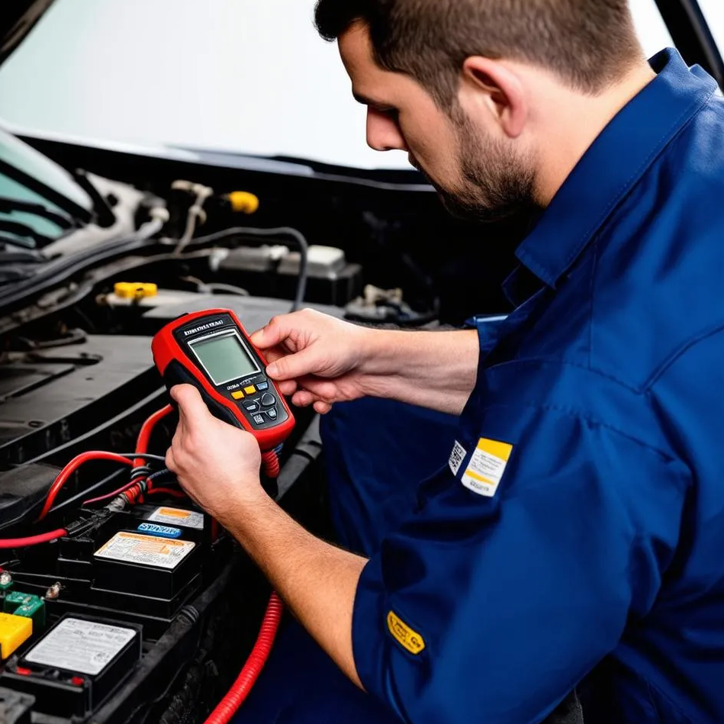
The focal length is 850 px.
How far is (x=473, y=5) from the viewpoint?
0.75 meters

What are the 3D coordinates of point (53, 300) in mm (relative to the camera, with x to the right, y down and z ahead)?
(-513, -101, 1412)

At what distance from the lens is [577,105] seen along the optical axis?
791 millimetres

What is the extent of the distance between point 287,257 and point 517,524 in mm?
1153

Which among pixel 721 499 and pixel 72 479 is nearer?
pixel 721 499

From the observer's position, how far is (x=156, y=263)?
5.37 feet

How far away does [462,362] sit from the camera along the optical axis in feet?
4.06

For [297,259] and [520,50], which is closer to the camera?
[520,50]

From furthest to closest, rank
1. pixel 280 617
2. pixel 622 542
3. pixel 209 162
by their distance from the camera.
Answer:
1. pixel 209 162
2. pixel 280 617
3. pixel 622 542

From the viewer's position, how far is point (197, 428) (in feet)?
2.85

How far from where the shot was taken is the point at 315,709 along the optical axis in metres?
0.91

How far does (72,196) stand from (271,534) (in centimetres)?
123

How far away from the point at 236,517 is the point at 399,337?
43 cm

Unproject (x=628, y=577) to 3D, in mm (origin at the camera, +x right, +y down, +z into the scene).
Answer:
(214, 173, 682)

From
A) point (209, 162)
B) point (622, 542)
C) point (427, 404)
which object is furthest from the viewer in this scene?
point (209, 162)

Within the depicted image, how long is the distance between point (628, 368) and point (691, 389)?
56mm

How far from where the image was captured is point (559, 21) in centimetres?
75

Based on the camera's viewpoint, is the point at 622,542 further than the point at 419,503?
No

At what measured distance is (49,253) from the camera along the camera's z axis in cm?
154

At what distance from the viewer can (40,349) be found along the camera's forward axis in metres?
1.30

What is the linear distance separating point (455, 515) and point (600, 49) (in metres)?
0.44

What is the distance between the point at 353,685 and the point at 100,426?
435 millimetres

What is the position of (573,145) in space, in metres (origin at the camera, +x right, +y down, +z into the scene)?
(0.20, -0.21, 0.81)
